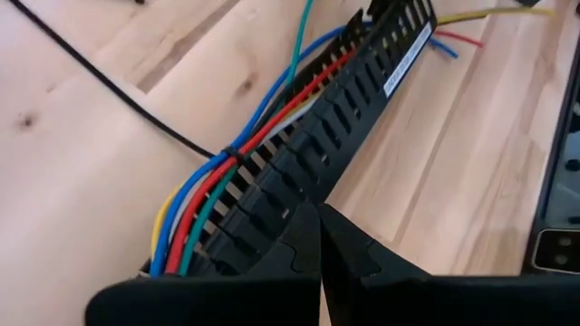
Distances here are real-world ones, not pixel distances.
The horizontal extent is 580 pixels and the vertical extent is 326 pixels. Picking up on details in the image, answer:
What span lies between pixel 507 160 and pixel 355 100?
220 mm

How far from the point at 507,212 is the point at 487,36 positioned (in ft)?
0.694

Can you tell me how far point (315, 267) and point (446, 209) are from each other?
253mm

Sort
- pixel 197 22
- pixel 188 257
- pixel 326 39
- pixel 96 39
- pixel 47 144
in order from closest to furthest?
pixel 188 257
pixel 47 144
pixel 96 39
pixel 197 22
pixel 326 39

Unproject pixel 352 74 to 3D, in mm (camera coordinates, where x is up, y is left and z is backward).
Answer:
(64, -43, -205)

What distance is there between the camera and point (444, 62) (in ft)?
1.035

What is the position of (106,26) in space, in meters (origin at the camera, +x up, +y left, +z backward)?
(0.100, 0.133, -0.208)

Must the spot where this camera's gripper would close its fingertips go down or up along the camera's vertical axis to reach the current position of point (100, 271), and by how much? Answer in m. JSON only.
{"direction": "down", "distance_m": 0.044}

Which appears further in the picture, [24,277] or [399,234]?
[399,234]

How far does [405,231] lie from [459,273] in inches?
2.61

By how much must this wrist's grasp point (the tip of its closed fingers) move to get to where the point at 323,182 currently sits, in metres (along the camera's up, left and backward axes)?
(0.008, -0.011, -0.085)

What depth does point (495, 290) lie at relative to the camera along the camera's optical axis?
0.035 m

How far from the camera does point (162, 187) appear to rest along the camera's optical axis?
19.7 centimetres

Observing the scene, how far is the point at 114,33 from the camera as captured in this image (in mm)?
209

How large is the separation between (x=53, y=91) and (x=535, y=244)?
427 millimetres

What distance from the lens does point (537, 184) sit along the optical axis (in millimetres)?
321

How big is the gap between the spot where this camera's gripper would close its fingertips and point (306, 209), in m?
0.015

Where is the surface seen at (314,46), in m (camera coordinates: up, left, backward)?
(0.107, -0.019, -0.262)

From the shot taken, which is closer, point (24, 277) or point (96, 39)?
point (24, 277)

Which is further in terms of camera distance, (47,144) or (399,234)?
(399,234)

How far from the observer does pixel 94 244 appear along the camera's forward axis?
0.581ft

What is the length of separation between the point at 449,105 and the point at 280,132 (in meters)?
0.205

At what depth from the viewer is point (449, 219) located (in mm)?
271

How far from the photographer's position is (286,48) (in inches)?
9.98

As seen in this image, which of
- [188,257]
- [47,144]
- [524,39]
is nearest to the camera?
[188,257]

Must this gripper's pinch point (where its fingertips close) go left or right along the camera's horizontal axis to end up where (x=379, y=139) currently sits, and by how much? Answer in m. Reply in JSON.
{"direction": "right", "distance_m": 0.068}

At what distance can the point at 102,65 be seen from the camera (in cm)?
20.2
